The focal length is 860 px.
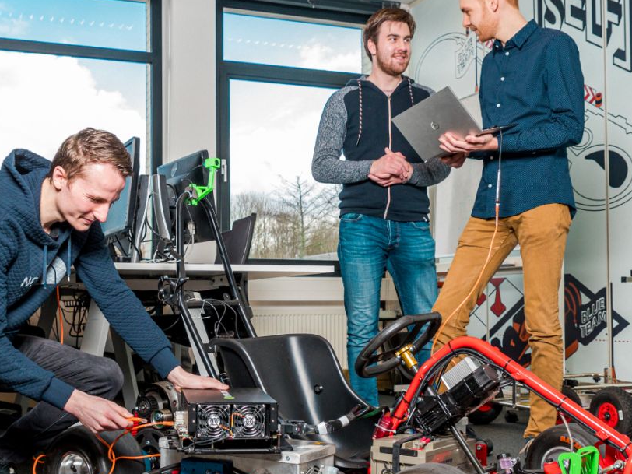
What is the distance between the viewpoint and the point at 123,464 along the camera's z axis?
2172mm

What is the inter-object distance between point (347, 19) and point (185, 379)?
473 cm

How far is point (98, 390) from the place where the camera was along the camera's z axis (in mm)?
2164

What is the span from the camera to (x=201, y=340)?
285 centimetres

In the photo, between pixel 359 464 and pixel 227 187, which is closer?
pixel 359 464

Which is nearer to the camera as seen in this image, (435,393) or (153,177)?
(435,393)

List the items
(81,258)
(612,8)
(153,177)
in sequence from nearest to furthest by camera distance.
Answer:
(81,258)
(153,177)
(612,8)

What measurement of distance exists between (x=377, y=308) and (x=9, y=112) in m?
3.64

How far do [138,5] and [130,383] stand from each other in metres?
3.27

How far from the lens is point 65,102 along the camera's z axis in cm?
556

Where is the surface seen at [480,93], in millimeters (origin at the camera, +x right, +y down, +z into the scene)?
(521, -457, 2742)

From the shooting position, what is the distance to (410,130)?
104 inches

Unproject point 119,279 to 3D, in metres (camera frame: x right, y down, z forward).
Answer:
(-0.51, 0.11, 2.20)

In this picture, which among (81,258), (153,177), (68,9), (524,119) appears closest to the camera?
(81,258)

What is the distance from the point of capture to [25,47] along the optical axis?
5430mm

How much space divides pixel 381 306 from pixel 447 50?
1.79 meters

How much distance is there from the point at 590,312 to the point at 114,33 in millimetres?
3513

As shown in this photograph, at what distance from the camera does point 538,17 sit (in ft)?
16.1

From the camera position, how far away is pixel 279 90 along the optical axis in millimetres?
6075

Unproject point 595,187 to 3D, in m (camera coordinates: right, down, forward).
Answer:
(1.37, -0.24, 4.26)

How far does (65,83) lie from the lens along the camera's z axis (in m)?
5.56

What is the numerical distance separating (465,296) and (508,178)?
1.24ft

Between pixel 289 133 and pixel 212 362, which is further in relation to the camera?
pixel 289 133
